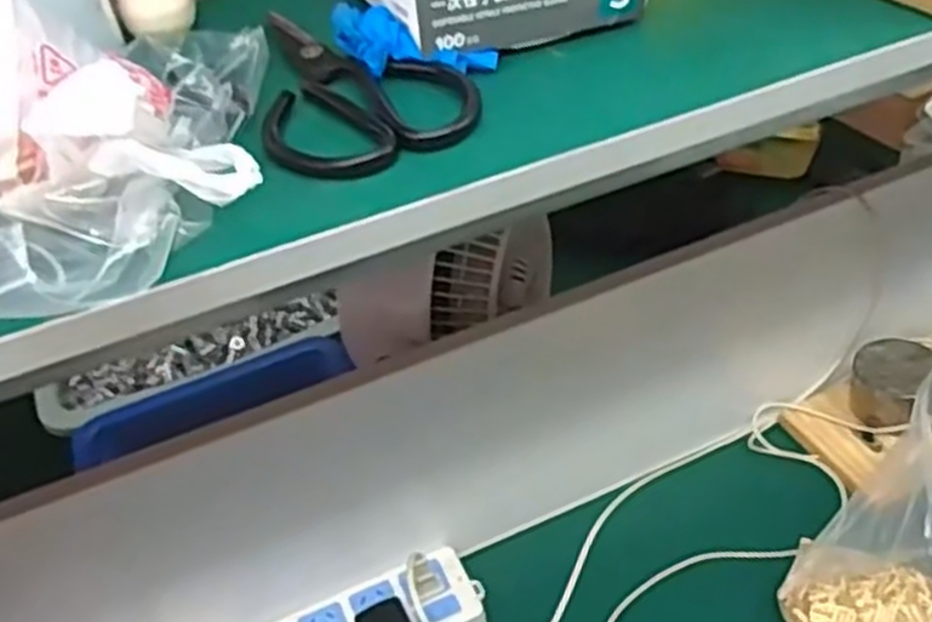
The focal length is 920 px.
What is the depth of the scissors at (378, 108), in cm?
45.4
